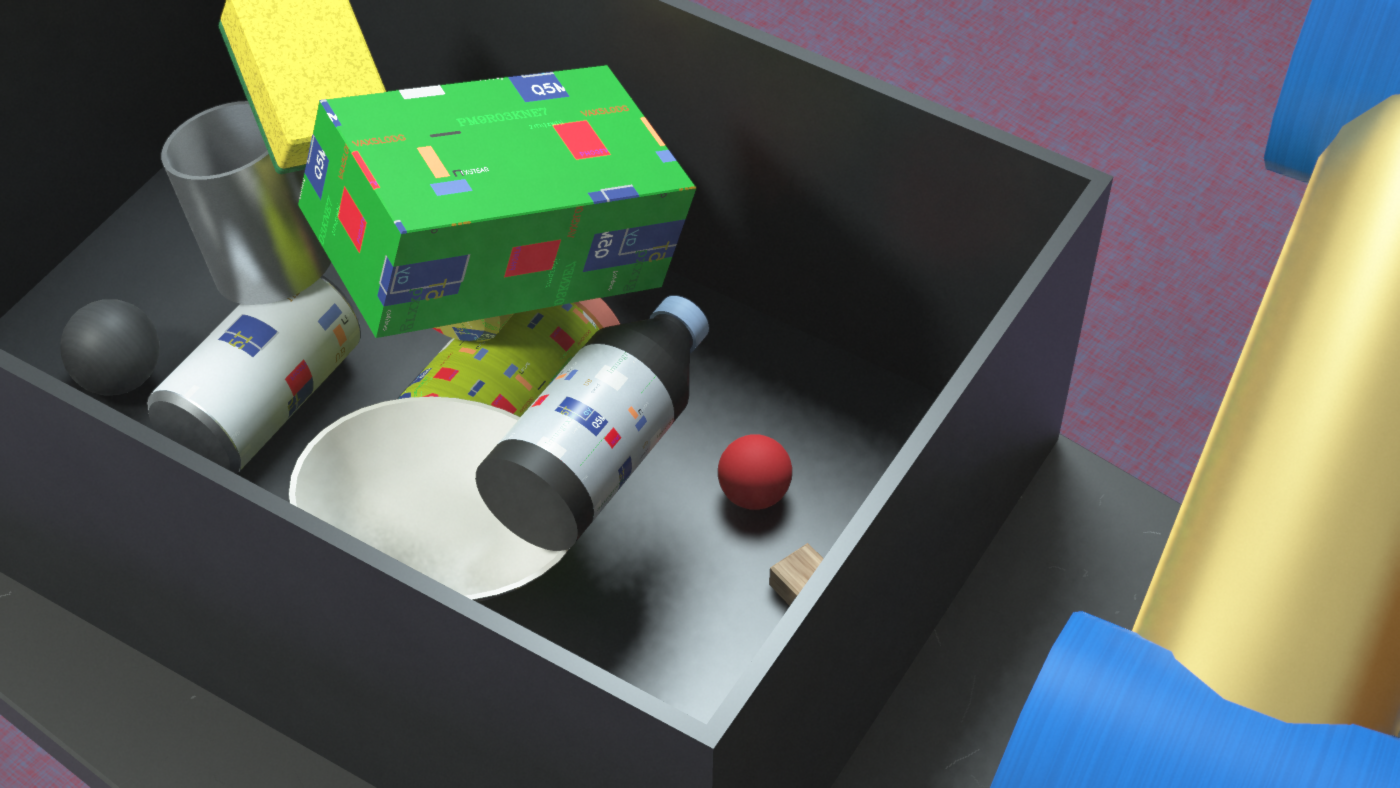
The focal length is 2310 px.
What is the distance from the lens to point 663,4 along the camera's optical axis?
127.9 cm

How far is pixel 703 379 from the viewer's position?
4.554 ft

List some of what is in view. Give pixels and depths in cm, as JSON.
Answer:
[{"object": "bottle", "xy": [592, 426], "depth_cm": 116.6}, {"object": "bowl", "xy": [419, 491], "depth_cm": 124.1}]

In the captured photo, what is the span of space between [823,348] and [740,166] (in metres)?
0.13

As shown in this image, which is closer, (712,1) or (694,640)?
(694,640)

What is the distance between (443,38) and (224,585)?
1.372 feet

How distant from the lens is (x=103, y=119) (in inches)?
55.91

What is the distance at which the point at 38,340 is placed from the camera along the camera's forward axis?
140.2 cm

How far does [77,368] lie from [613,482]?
36.3 cm

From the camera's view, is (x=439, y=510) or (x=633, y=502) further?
(x=633, y=502)

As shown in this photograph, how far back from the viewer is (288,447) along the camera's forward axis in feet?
4.44

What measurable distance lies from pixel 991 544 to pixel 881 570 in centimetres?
22.1

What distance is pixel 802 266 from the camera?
1370mm

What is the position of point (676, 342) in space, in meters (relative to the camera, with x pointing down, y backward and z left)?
(-0.027, -1.219, 0.012)

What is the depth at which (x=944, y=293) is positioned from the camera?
1.32 m

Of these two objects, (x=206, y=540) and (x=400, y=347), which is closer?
(x=206, y=540)

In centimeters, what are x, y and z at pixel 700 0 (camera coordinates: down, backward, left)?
(-50.9, -298.7, -0.1)

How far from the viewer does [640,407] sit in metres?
1.19
